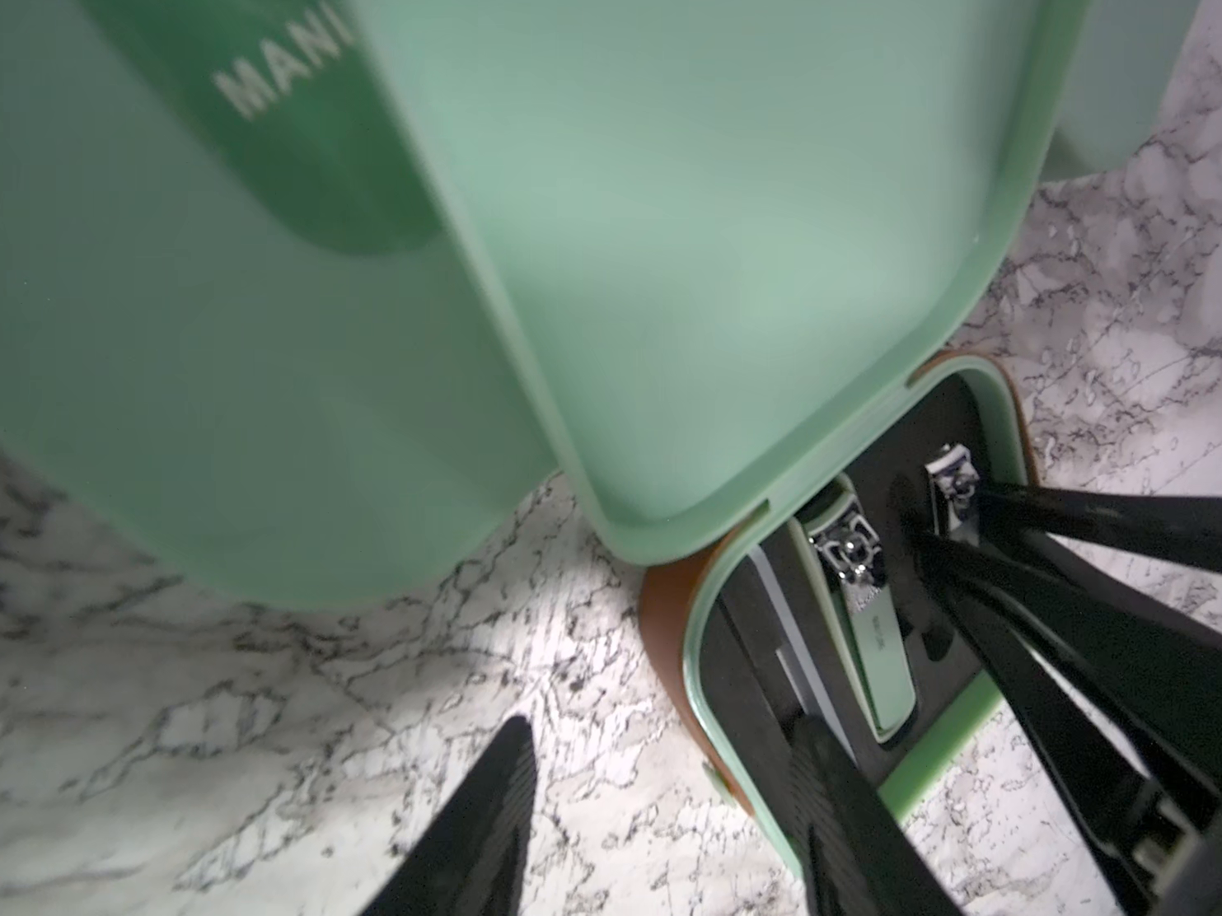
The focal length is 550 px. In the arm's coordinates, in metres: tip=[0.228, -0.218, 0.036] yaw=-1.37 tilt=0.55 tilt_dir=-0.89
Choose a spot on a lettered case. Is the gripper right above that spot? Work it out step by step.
Lettered case: pixel (101, 357)
Where the gripper would land: (592, 659)
Gap right in the image ~ -0.060 m
Gap up in the image ~ 0.065 m
Image right, in the arm's axes = (cos(yaw), sin(yaw)) = (cos(-1.37), sin(-1.37)) = (0.199, -0.980)
Image up, in the arm's axes = (-sin(yaw), cos(yaw)) = (0.980, 0.199)
Move = gap right * image right + gap up * image up = -0.060 * (0.199, -0.980) + 0.065 * (0.980, 0.199) = (0.052, 0.072) m
Goal = tip + move = (0.228, -0.218) + (0.052, 0.072) = (0.280, -0.146) m
Length of the move = sqrt(0.052**2 + 0.072**2) = 0.089 m
Lined up (within 0.02 m)? 0.089 >= 0.02, so no
